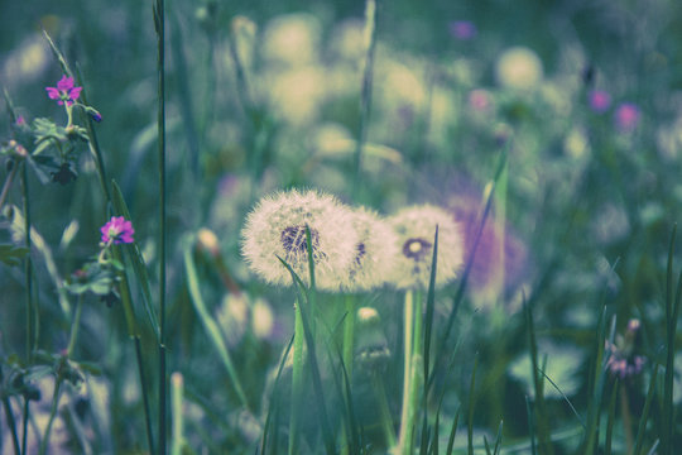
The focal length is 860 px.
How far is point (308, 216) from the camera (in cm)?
35.4
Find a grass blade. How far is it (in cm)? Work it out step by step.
Location: (210, 321)
Opposite edges: (185, 239), (246, 408)
Size in pixels = √((246 - 185)² + (408 - 239)²) = 180 px
Physical size ≈ 9.1 cm
Distance from the camera = focal length · physical size / size in pixels = 860 · 9.1 / 180 = 43.5 cm
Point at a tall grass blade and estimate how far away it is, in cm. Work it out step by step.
Location: (472, 254)
Opposite edges: (440, 350), (505, 153)
Size in pixels = √((505 - 440)² + (350 - 153)²) = 207 px
Physical size ≈ 9.1 cm
Distance from the camera = focal length · physical size / size in pixels = 860 · 9.1 / 207 = 37.8 cm
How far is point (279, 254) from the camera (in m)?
0.347
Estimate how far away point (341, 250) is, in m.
0.354
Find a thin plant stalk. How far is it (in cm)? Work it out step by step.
Location: (384, 408)
Opposite edges: (375, 373), (392, 446)
Size in pixels = √((392 - 375)² + (446 - 373)²) = 75 px
Physical size ≈ 3.3 cm
Distance from the camera = focal length · physical size / size in pixels = 860 · 3.3 / 75 = 37.8 cm
